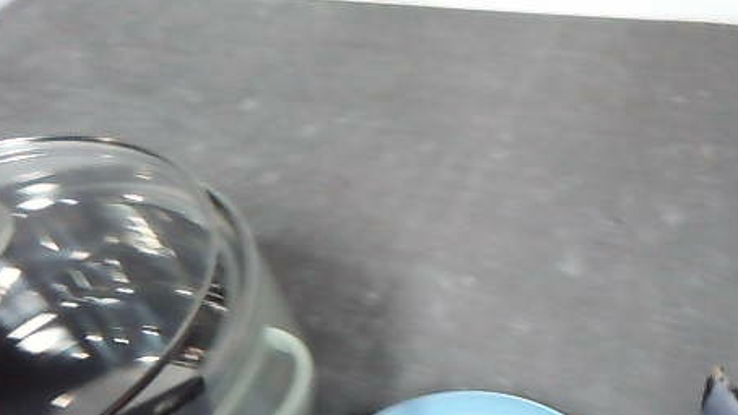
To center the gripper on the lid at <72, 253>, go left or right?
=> left
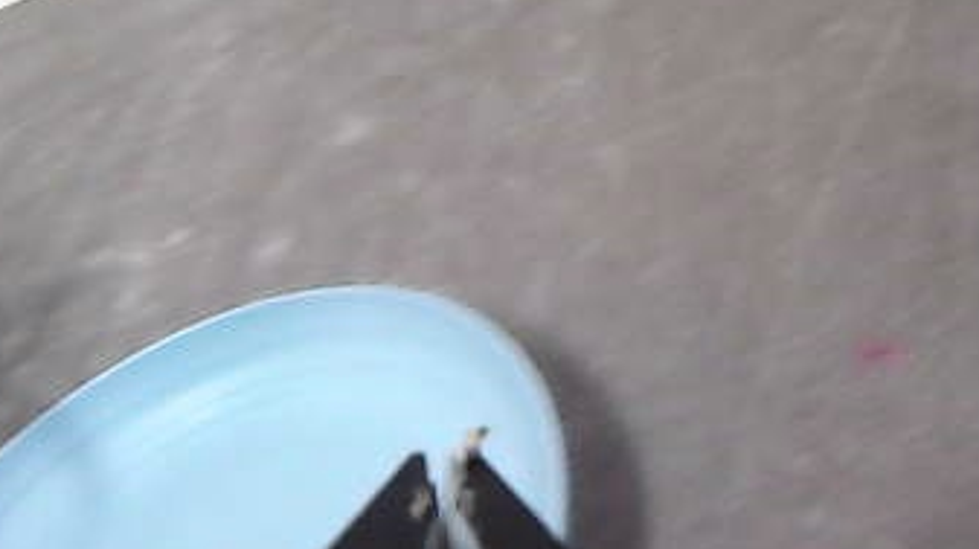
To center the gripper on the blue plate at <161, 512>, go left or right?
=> left
